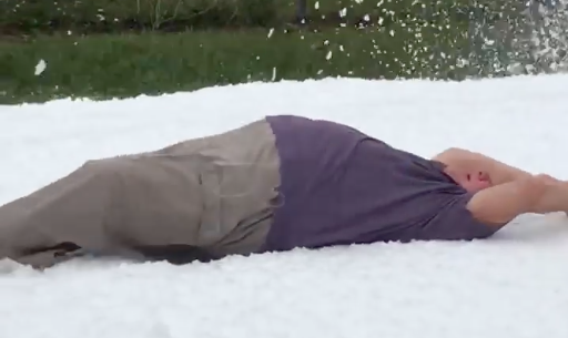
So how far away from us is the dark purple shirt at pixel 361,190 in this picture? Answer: It's roughly 3.67 m from the lens.
